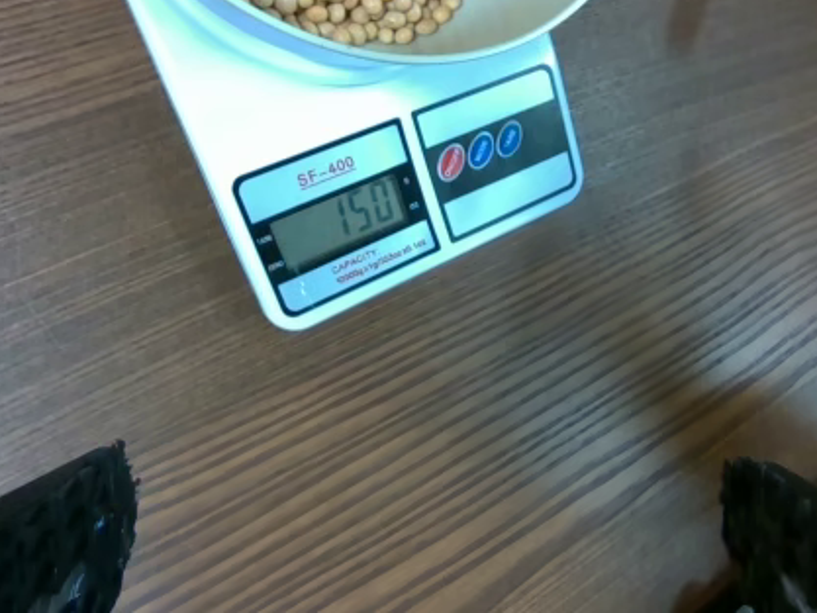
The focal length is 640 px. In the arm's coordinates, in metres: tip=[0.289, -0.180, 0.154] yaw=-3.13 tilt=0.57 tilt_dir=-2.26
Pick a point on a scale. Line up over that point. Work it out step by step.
Scale: pixel (375, 169)
Spot straight below the gripper: (277, 334)
Error right in the picture ≈ 0.034 m
Error up in the picture ≈ 0.065 m
Picture right, in the arm's axes = (cos(yaw), sin(yaw)) = (cos(-3.13), sin(-3.13)) = (-1.000, -0.012)
Picture up, in the arm's axes = (-sin(yaw), cos(yaw)) = (0.012, -1.000)
Move = error right × picture right + error up × picture up = 0.034 × (-1.000, -0.012) + 0.065 × (0.012, -1.000) = (-0.033, -0.065) m
Target = tip + move = (0.289, -0.180) + (-0.033, -0.065) = (0.256, -0.245) m
Length of the move = √((-0.033)² + (-0.065)²) = 0.073 m
Lined up before the move (within 0.02 m)? 0.073 ≥ 0.02, so no
